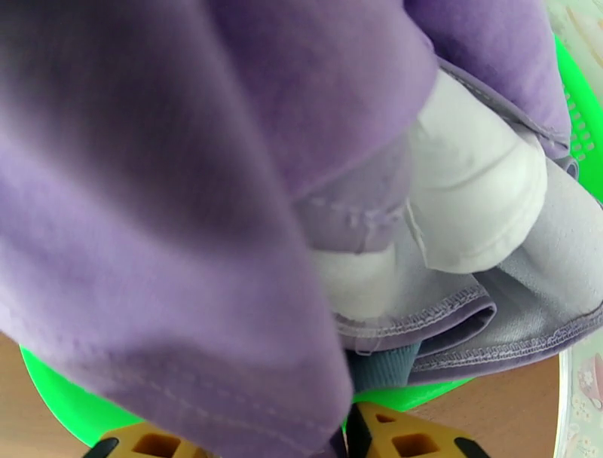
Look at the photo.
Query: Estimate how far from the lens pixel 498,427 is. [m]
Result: 0.184
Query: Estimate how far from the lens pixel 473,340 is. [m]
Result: 0.100
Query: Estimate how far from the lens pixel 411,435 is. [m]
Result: 0.068
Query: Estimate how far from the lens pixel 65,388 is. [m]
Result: 0.113
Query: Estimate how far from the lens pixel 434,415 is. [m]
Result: 0.190
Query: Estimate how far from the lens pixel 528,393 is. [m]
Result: 0.185
